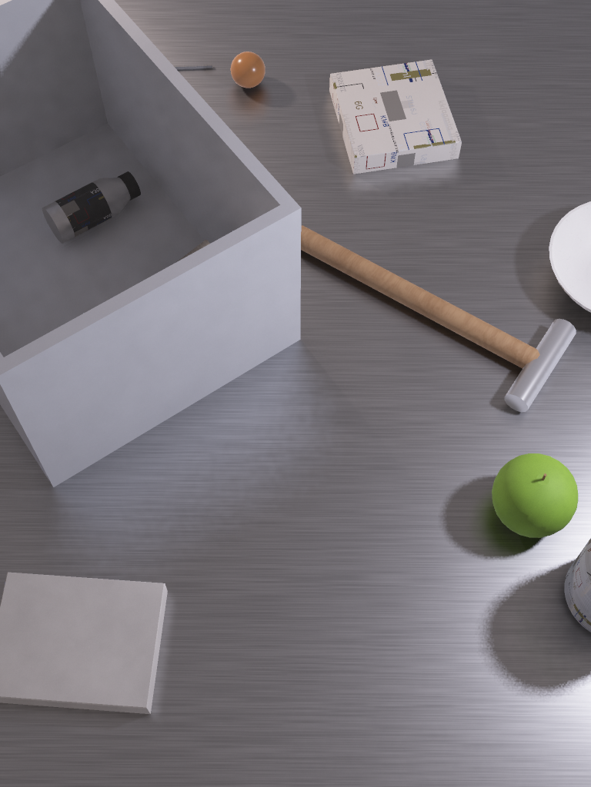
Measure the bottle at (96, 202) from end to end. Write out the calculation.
Physical size ≈ 10.9 cm
Edges: (50, 226), (136, 182)
Size in the image = sqrt((136 - 50)^2 + (226 - 182)^2) = 97 px
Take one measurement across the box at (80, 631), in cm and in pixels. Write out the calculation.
Physical size ≈ 11.5 cm
Edges: (75, 708), (85, 578)
Size in the image = sqrt((85 - 75)^2 + (708 - 578)^2) = 130 px
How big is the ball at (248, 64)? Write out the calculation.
Physical size ≈ 4.2 cm
Edges: (248, 51), (248, 87)
Size in the image = 87 - 51 = 36 px
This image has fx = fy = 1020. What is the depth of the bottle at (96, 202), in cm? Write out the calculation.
Depth = focal length * physical size / size in the image = 1020 * 10.9 / 97 = 114.6 cm
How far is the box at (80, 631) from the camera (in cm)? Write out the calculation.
Depth = focal length * physical size / size in the image = 1020 * 11.5 / 130 = 90.2 cm
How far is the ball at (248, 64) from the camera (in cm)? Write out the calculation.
Depth = focal length * physical size / size in the image = 1020 * 4.2 / 36 = 119.0 cm
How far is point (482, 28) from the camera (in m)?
1.33
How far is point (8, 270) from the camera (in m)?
1.14
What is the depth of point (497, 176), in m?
1.21
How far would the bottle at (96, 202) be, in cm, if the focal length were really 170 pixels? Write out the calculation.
Depth = focal length * physical size / size in the image = 170 * 10.9 / 97 = 19.1 cm
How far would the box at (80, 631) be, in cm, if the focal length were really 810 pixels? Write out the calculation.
Depth = focal length * physical size / size in the image = 810 * 11.5 / 130 = 71.7 cm
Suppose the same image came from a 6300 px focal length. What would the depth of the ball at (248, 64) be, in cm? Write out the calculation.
Depth = focal length * physical size / size in the image = 6300 * 4.2 / 36 = 735.0 cm
